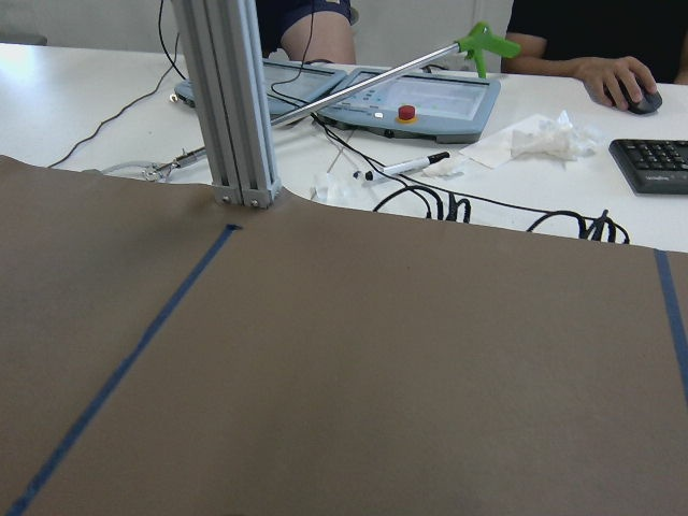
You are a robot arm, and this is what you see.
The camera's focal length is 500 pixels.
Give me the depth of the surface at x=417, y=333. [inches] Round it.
Approx. 15 inches
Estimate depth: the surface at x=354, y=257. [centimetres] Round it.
Approx. 46 centimetres
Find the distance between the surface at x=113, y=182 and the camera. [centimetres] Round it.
Approx. 58 centimetres
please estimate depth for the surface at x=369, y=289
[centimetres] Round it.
Approx. 43 centimetres
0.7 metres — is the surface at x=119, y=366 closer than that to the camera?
Yes
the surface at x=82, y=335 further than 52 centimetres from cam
No
